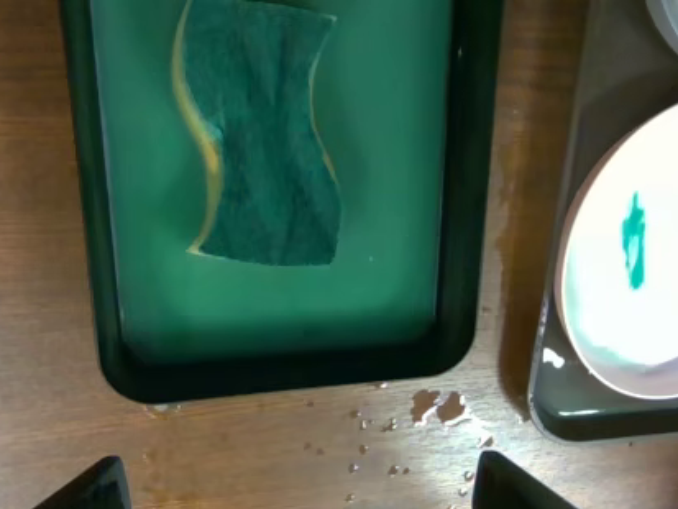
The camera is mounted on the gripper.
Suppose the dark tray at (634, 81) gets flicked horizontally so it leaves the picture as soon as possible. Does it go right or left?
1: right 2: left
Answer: 1
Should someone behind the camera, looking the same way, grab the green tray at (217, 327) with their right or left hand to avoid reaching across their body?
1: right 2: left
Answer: 2
